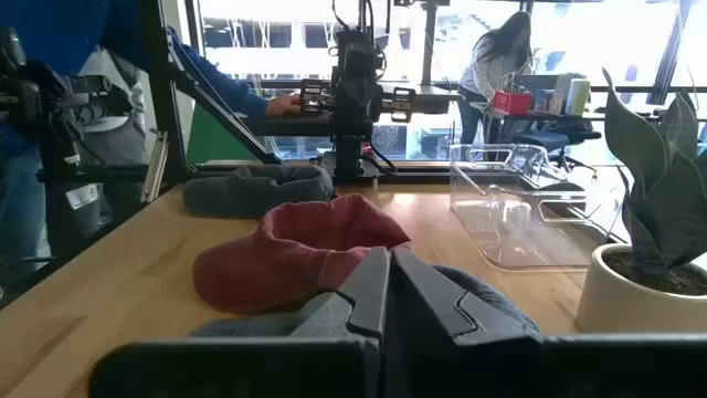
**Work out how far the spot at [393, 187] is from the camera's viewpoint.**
74.3 centimeters.

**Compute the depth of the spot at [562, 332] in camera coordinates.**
35.0 centimeters.

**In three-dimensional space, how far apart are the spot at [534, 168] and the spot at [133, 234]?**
79.0 centimeters.

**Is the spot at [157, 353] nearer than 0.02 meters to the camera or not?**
No.

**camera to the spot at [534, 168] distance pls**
80.2 centimeters.

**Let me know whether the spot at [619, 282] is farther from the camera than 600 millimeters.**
No.

